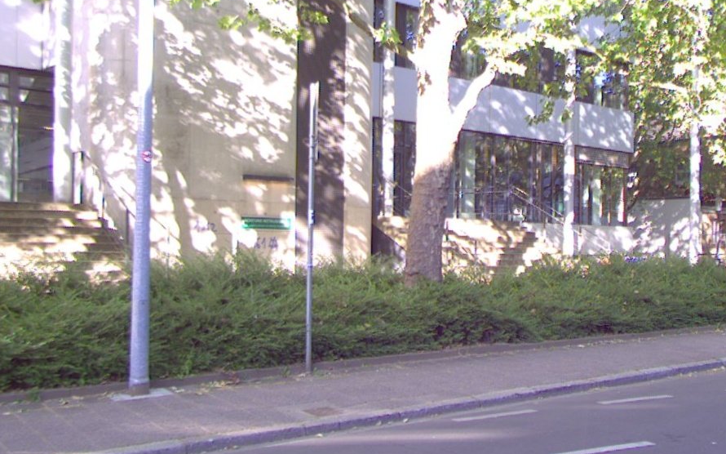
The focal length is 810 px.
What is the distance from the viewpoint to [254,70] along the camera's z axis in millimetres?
18148

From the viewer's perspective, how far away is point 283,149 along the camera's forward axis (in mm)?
18526

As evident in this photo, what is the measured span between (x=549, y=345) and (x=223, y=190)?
8.63m

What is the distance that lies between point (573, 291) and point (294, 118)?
27.0ft

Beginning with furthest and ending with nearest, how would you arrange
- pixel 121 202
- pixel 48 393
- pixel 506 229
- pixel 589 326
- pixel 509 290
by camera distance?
1. pixel 506 229
2. pixel 121 202
3. pixel 509 290
4. pixel 589 326
5. pixel 48 393

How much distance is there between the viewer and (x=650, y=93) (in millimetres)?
39712

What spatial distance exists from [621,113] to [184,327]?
28134 millimetres

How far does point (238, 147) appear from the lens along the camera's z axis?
17919mm

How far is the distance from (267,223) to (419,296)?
26.0 ft

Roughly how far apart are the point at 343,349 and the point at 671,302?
703cm

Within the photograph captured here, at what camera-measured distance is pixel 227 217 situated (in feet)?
58.3

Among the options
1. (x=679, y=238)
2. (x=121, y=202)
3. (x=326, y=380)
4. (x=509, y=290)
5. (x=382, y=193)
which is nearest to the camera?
(x=326, y=380)

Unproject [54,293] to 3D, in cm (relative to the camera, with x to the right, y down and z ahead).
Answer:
(-334, 70, 906)

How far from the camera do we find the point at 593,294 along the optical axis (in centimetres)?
1318

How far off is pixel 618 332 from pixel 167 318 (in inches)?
288

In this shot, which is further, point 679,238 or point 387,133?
point 679,238

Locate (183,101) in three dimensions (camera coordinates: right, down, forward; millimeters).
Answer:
(-3702, -2496, 17179)

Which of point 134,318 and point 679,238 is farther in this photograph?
point 679,238

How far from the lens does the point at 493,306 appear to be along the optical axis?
1146 centimetres

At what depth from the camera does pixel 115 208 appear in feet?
55.7

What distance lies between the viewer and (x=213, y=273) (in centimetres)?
1044

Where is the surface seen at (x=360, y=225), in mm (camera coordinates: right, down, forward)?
(-40, -20, 19884)

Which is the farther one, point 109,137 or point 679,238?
point 679,238
